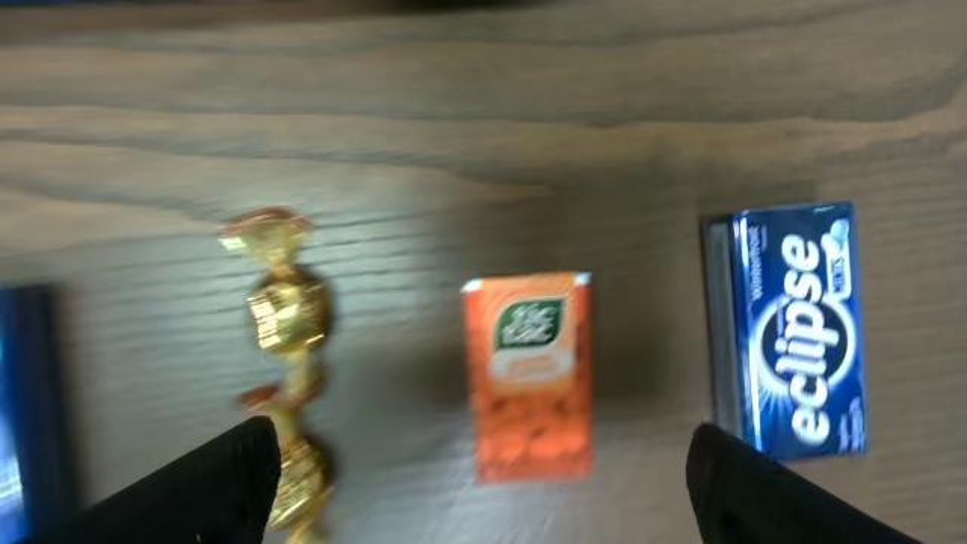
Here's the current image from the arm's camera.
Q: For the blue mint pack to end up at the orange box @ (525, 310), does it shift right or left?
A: Left.
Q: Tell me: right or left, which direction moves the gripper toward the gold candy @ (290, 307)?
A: Left.
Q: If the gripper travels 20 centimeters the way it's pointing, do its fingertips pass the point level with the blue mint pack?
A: Yes.
